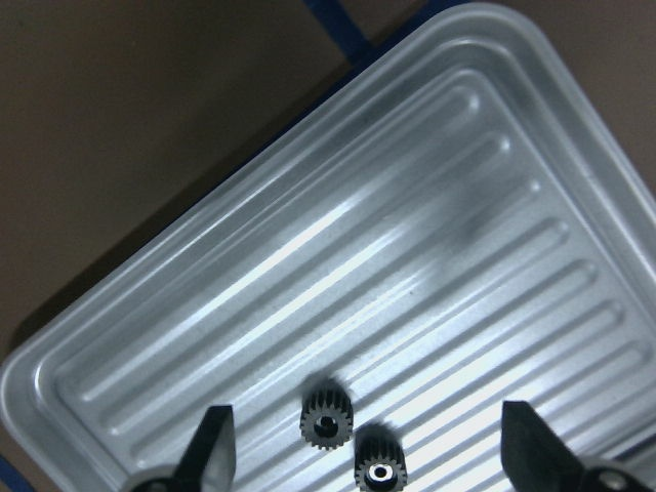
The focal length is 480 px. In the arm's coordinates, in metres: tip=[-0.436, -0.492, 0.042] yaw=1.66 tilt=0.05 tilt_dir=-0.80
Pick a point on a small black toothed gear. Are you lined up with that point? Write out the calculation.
Small black toothed gear: at (326, 415)
Spot straight below the gripper: (362, 365)
Offset right in the image ~ -0.016 m
Offset up in the image ~ -0.020 m
Image right, in the arm's axes = (cos(yaw), sin(yaw)) = (cos(1.66), sin(1.66)) = (-0.089, 0.996)
Image up, in the arm's axes = (-sin(yaw), cos(yaw)) = (-0.996, -0.089)
Move = offset right * image right + offset up * image up = -0.016 * (-0.089, 0.996) + (-0.020) * (-0.996, -0.089) = (0.021, -0.014) m
Goal = tip + move = (-0.436, -0.492) + (0.021, -0.014) = (-0.415, -0.506) m
Length of the move = sqrt(0.021**2 + (-0.014)**2) = 0.025 m
Lined up (within 0.02 m)? 0.025 >= 0.02, so no
